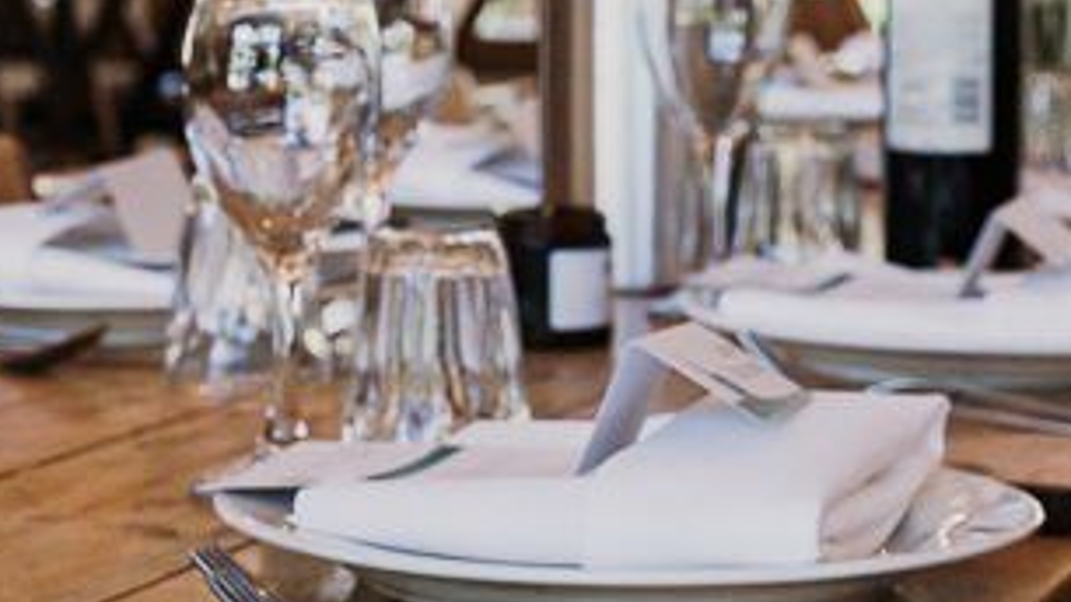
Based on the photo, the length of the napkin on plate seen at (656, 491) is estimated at 19.7 centimetres.
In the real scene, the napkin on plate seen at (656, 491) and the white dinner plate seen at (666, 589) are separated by 3.6 centimetres, point to point.
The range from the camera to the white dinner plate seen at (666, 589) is 167.4 centimetres.
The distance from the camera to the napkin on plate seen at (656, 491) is 169.7 centimetres.
